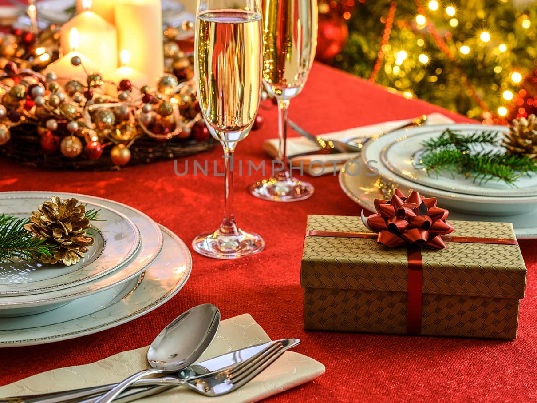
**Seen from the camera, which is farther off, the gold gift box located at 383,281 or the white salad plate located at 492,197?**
the white salad plate

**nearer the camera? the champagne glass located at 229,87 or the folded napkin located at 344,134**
the champagne glass

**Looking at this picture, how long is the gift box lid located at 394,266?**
~157mm

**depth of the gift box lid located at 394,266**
~751mm

